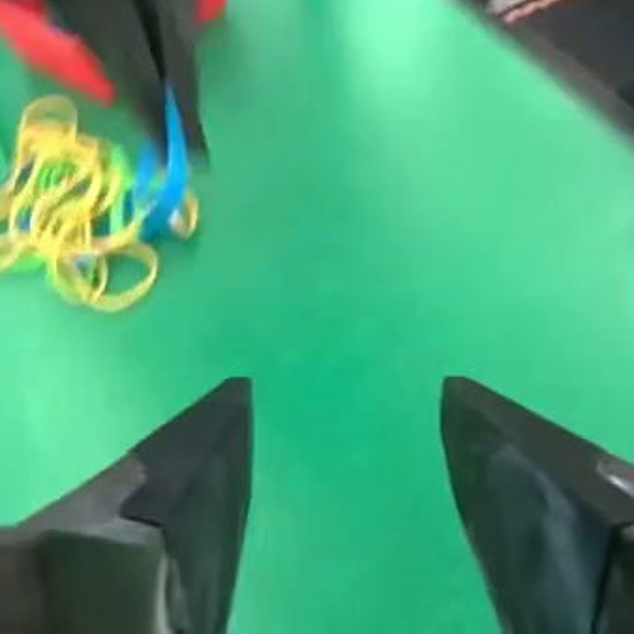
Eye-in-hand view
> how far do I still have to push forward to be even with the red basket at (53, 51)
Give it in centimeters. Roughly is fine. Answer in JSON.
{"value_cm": 31}
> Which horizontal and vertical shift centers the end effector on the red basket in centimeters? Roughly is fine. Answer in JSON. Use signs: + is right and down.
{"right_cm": -16, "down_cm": -7}
